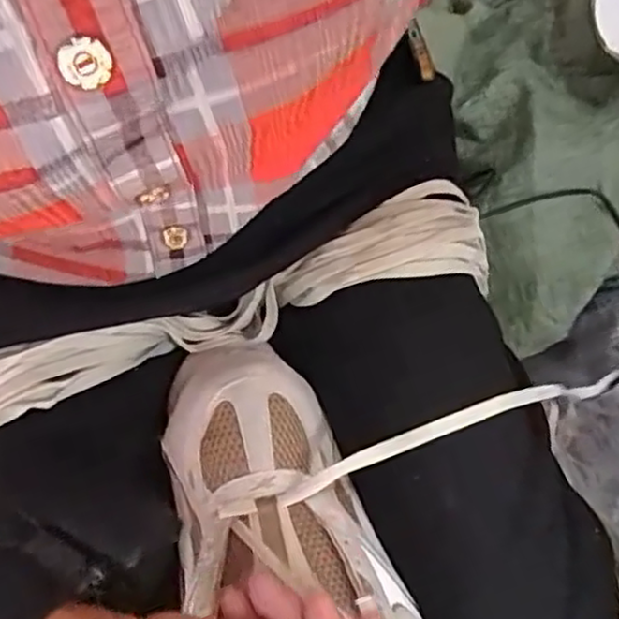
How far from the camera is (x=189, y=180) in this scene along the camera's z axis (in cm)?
25.0

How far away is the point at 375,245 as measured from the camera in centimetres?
40.2

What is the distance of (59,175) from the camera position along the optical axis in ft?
0.680

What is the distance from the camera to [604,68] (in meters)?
0.676

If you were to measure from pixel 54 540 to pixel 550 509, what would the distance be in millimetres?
248

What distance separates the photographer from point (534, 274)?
0.662 m

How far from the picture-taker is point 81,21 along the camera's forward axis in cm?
17.4

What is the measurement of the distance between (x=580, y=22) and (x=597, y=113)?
0.355ft

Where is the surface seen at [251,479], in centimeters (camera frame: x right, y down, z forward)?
(-2.8, 8.9, 35.6)

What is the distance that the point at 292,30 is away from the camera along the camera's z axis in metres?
0.204

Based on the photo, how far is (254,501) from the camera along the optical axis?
1.148 feet

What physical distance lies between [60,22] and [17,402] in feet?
0.837

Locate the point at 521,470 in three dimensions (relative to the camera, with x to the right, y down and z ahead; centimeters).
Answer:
(12.0, 9.1, 37.6)

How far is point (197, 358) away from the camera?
416 millimetres

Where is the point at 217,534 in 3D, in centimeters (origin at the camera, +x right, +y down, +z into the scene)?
(-4.4, 11.3, 34.5)
